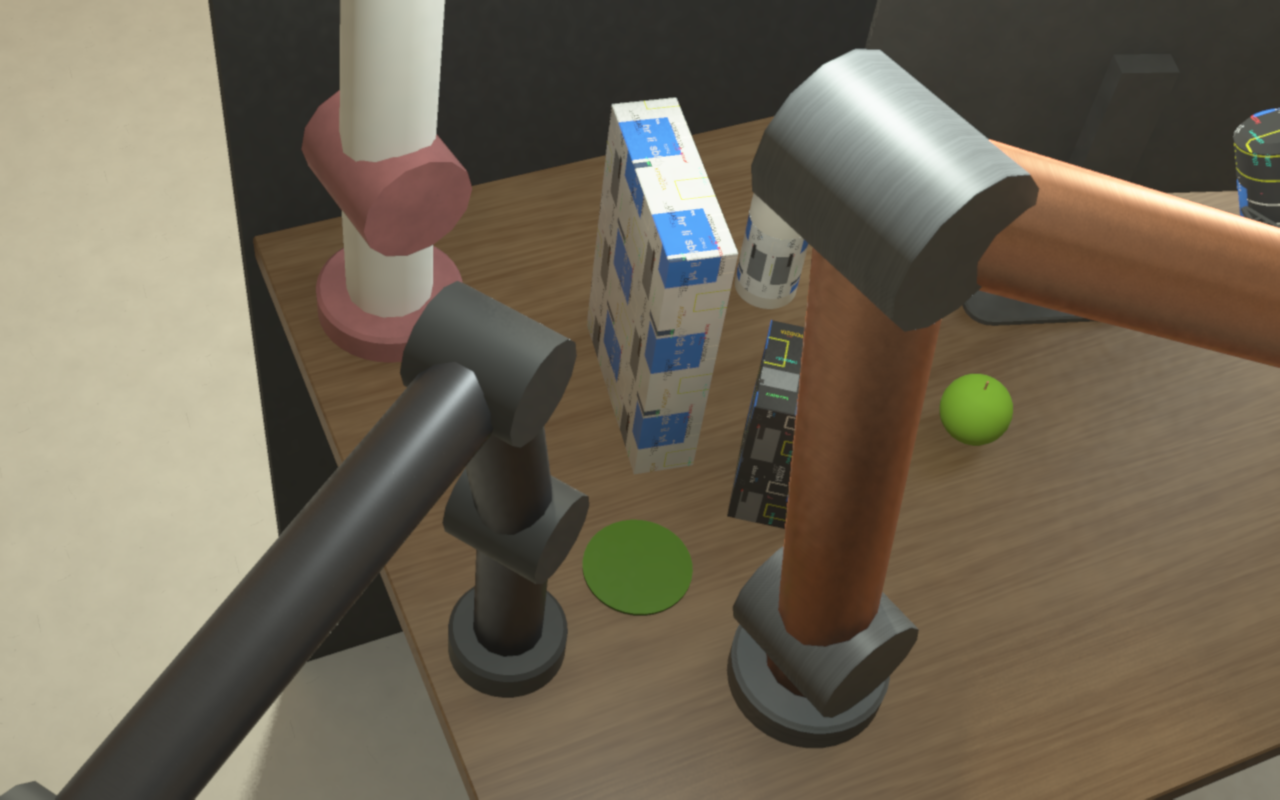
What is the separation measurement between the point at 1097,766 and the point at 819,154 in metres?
0.735

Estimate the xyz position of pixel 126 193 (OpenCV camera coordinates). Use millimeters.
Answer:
(-871, -350, 2792)

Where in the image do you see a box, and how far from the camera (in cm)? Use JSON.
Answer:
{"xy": [658, 283], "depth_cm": 130.4}

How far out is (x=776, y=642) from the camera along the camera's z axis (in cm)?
127.6

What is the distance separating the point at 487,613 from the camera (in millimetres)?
1277

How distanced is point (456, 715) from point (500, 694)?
0.039m

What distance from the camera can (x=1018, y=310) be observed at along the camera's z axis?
164.3 centimetres

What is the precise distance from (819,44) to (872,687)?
741 mm

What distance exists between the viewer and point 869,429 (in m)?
0.979

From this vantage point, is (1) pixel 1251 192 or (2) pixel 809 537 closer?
(2) pixel 809 537

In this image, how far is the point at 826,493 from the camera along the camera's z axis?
1.055m

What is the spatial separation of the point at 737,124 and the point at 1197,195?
0.506 metres

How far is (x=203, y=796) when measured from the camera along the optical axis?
2.149 m

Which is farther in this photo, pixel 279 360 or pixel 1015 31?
pixel 279 360

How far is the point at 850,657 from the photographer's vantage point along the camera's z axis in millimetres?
1237

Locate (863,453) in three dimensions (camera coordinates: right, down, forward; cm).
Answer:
(13.6, 3.3, 100.3)

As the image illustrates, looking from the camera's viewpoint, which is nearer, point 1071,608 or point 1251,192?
point 1251,192

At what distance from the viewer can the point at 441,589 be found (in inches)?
54.75
